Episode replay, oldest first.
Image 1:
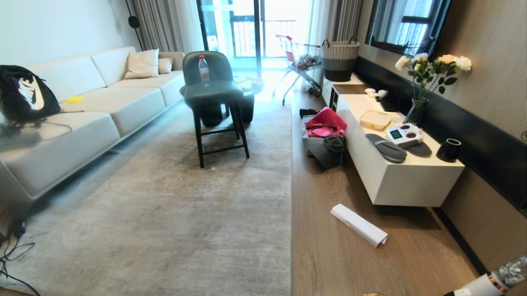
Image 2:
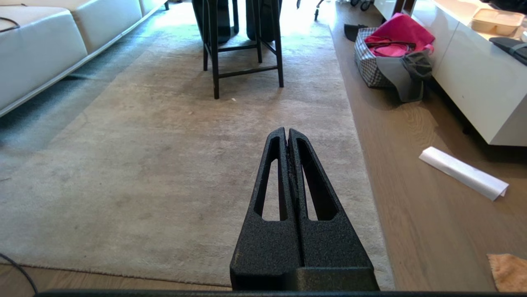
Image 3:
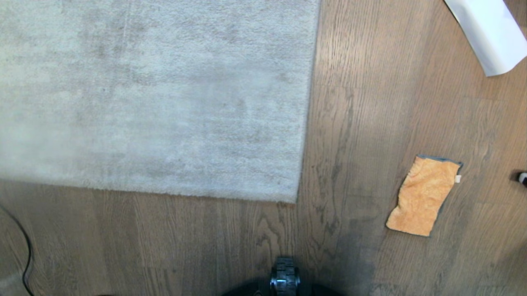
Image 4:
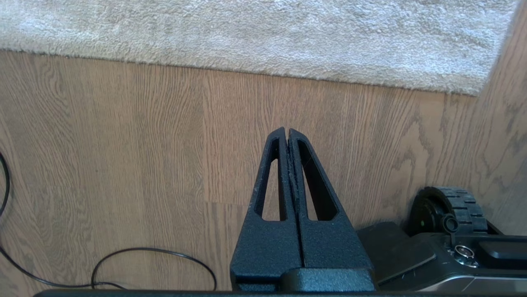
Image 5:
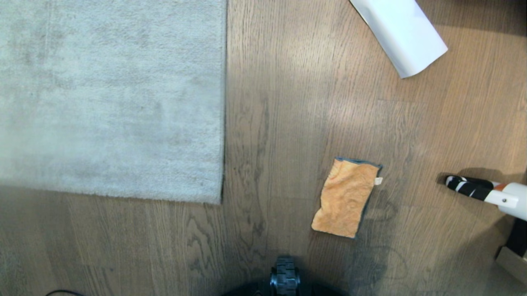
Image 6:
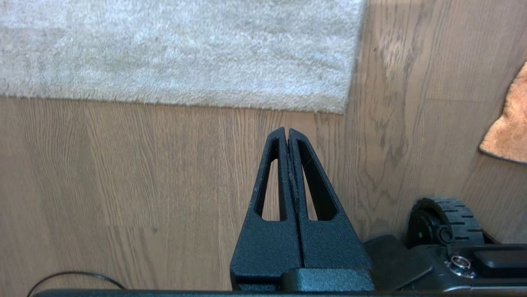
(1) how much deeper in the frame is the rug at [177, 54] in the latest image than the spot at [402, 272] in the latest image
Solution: 0.06 m
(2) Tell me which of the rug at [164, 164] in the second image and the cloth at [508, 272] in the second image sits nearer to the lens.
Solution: the cloth
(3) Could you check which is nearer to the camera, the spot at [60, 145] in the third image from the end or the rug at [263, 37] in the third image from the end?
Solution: the rug at [263, 37] in the third image from the end
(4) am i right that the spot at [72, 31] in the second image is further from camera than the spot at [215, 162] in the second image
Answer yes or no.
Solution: yes
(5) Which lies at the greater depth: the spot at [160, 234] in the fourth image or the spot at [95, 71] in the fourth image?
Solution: the spot at [160, 234] in the fourth image
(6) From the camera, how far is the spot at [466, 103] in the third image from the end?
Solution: 0.48 m
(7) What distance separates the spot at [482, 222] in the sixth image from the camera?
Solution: 0.58 m
